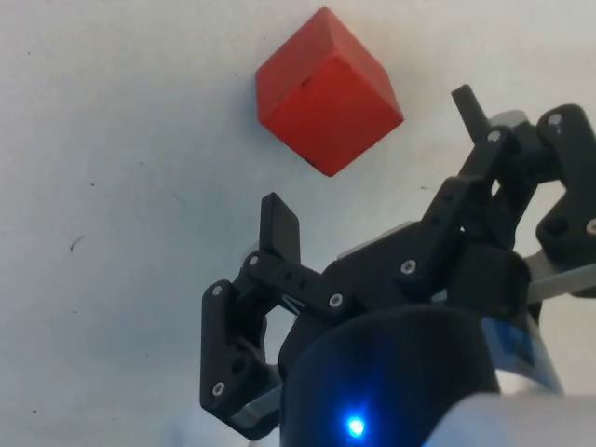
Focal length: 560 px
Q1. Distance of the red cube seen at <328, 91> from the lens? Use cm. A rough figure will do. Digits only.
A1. 25

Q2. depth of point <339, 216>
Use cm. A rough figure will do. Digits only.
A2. 37

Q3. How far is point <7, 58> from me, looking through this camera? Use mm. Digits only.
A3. 283

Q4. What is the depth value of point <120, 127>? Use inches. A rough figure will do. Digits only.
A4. 12

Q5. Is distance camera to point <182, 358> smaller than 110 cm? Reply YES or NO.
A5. YES

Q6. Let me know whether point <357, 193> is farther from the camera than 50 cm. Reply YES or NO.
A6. NO

